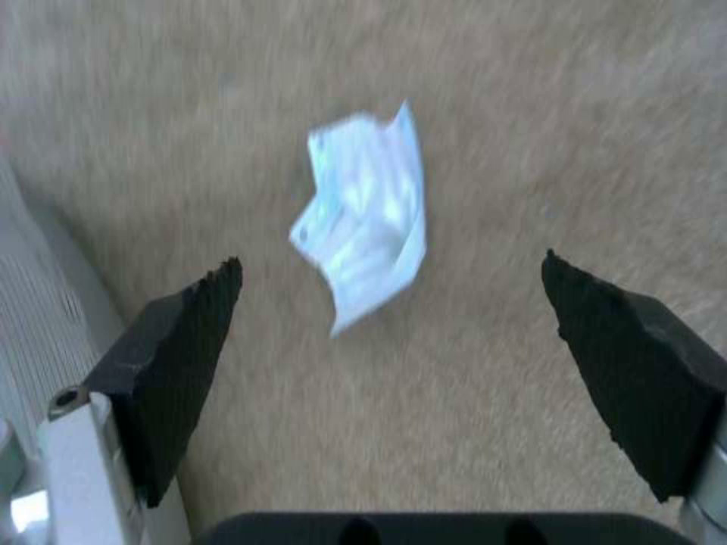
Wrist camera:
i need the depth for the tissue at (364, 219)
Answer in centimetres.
28.3 centimetres.

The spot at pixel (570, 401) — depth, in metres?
0.262 metres.

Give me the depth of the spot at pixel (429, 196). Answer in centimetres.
29.1 centimetres.

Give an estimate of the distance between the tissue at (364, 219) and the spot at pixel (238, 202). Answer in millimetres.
113 millimetres.

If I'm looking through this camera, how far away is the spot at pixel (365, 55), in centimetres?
31.3 centimetres.

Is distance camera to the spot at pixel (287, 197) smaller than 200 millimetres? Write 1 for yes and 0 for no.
0

